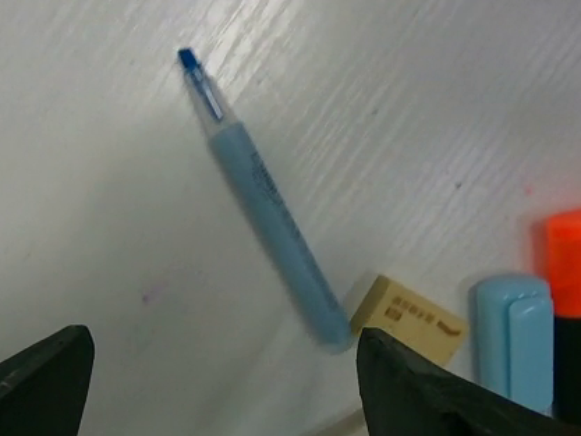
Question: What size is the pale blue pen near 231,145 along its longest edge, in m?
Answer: The longest side of the pale blue pen near 231,145 is approximately 0.107 m.

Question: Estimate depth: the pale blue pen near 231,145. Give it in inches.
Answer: The camera sees the pale blue pen near 231,145 at a depth of 6.5 in.

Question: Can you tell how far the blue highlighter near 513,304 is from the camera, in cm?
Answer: The blue highlighter near 513,304 appears at a camera distance of 17.3 cm.

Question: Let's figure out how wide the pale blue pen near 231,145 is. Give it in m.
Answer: The pale blue pen near 231,145 measures 0.011 m across.

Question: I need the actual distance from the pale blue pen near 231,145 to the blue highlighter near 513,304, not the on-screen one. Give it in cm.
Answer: Taking depth into account, the pale blue pen near 231,145 and the blue highlighter near 513,304 are 10.2 cm apart.

